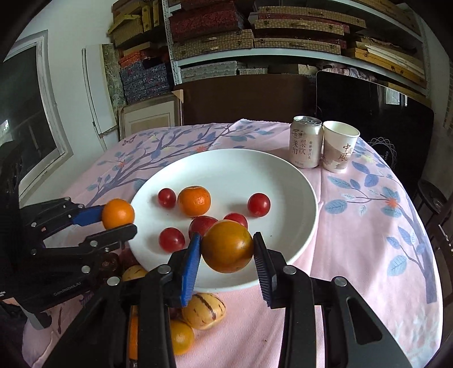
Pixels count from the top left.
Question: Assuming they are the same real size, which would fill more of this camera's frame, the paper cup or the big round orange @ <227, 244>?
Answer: the big round orange

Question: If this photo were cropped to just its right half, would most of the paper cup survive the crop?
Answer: yes

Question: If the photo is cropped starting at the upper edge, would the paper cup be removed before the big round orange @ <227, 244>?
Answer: yes

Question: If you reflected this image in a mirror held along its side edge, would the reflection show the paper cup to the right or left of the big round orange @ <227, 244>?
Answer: left

